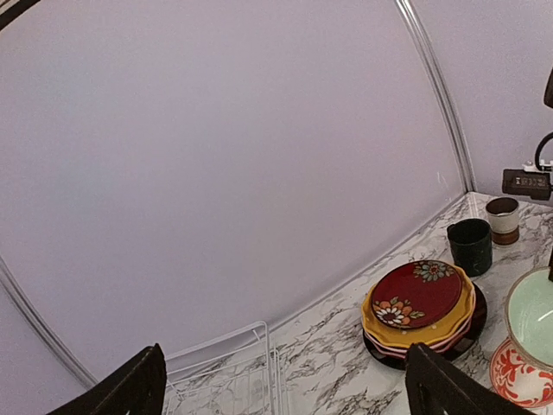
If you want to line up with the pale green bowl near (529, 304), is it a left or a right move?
right
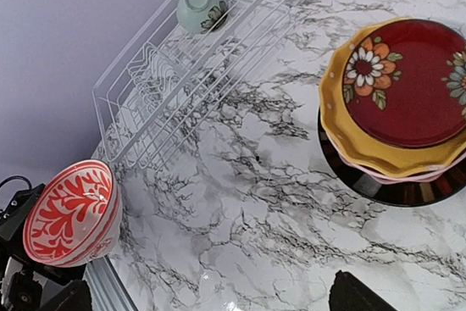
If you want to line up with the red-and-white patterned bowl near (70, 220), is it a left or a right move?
left
